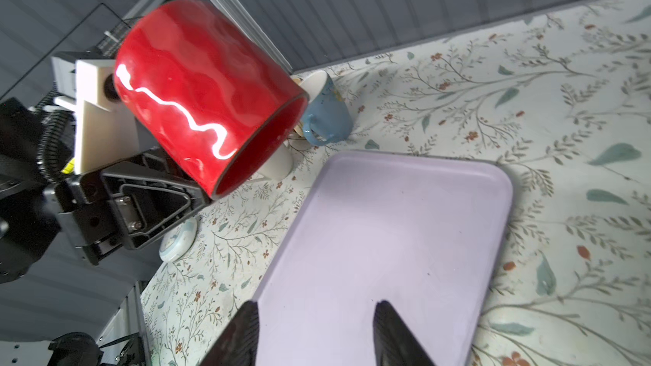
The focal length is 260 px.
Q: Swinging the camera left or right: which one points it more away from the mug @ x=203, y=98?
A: Right
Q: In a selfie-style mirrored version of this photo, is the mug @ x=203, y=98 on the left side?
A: No
